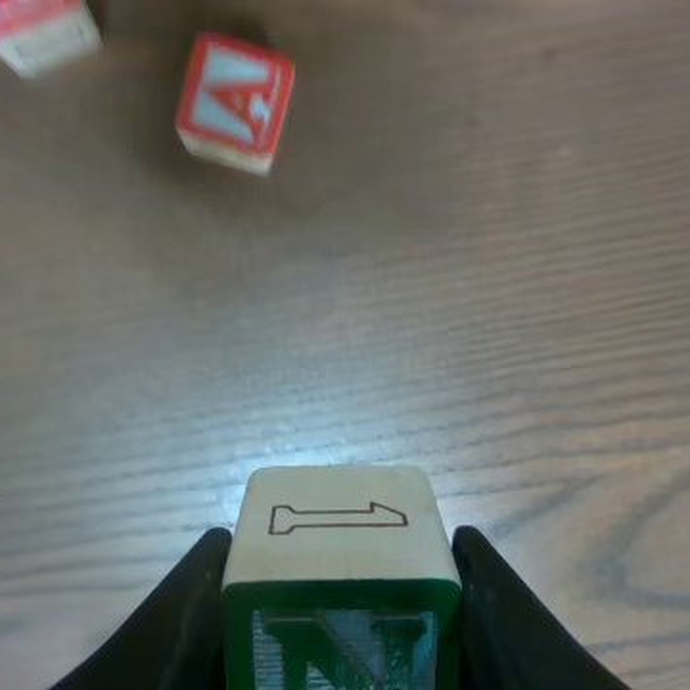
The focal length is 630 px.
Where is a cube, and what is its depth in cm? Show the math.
Pixel: (234, 100)
Edges: (182, 89), (284, 116)
Apparent span = sqrt((284 - 182)^2 + (116 - 89)^2) = 106 px
Real span ≈ 3.1 cm
Depth = focal length * real span / apparent span = 630 * 3.1 / 106 = 18.4 cm
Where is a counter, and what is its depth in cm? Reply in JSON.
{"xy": [633, 345], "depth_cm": 24.5}
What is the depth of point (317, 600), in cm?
7.5
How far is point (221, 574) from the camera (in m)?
0.08
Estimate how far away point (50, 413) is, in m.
0.22
